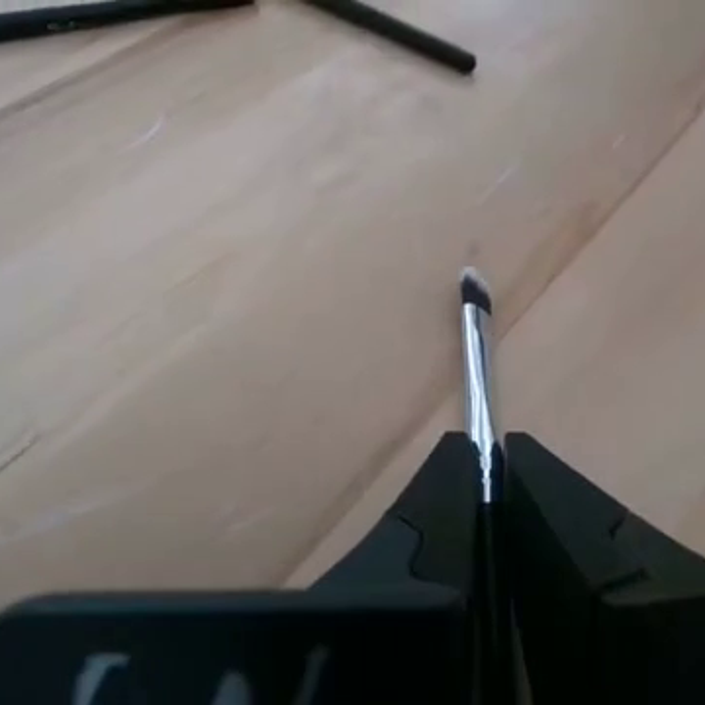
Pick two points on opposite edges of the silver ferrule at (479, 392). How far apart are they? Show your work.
True size ≈ 3.5 cm
Endpoints: (471, 303), (489, 502)
Size in pixels = √((489 - 471)² + (502 - 303)²) = 200 px
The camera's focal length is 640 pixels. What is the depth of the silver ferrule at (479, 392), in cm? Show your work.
Distance = focal length · true size / size in pixels = 640 · 3.5 / 200 = 11.2 cm
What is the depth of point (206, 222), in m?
0.120
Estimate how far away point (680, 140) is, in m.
0.141
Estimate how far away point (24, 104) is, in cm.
13.5
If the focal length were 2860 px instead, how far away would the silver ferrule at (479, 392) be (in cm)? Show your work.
Distance = focal length · true size / size in pixels = 2860 · 3.5 / 200 = 50.0 cm
